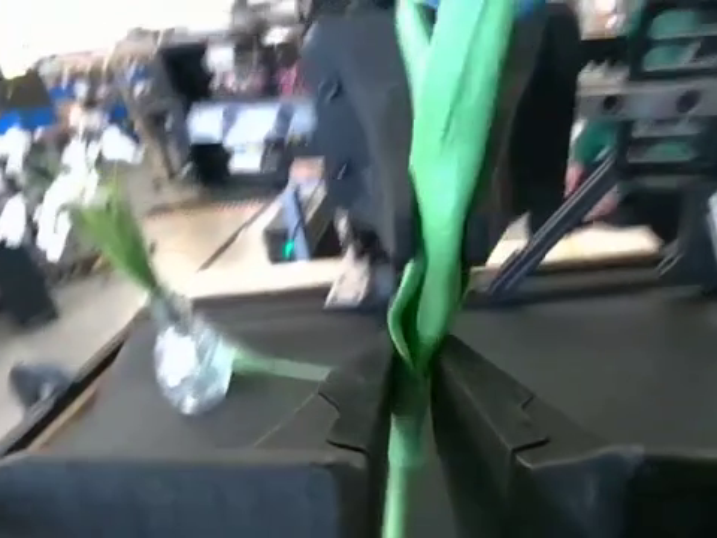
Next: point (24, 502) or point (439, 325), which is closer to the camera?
point (24, 502)
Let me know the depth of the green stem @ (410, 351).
0.093 m
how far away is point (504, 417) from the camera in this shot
0.067 m
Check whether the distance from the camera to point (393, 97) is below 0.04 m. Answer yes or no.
no
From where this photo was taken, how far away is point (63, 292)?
3.619 m
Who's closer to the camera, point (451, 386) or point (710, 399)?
point (451, 386)
